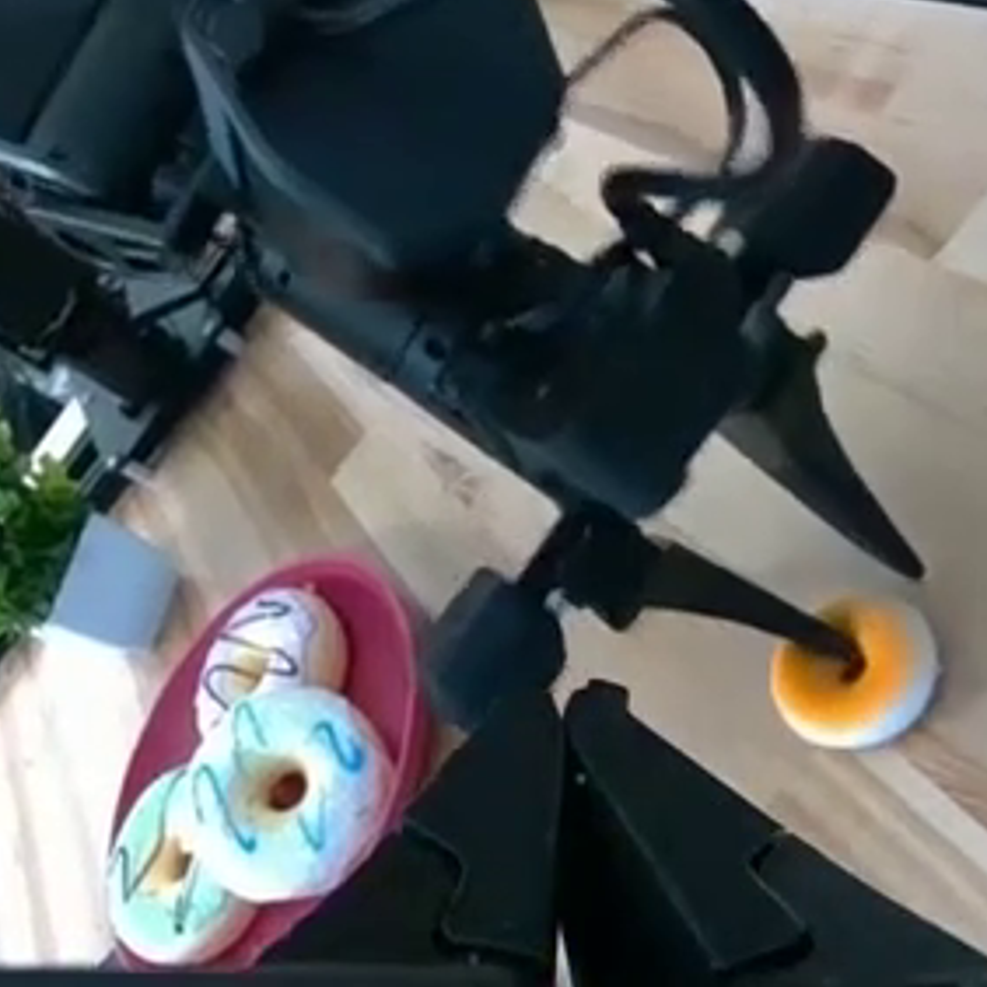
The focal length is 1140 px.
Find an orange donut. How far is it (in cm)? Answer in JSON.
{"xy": [852, 708], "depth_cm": 32.4}
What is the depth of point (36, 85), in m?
0.310
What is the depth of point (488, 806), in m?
0.077
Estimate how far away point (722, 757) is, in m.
0.360
